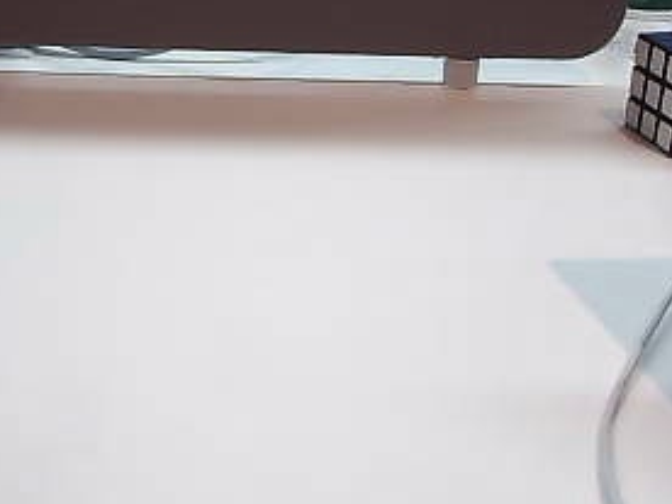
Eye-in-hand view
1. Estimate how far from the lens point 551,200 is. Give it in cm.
60.6 centimeters
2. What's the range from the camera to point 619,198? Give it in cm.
61.0 centimeters
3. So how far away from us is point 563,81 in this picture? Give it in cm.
79.6 centimeters
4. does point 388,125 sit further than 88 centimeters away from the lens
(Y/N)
N
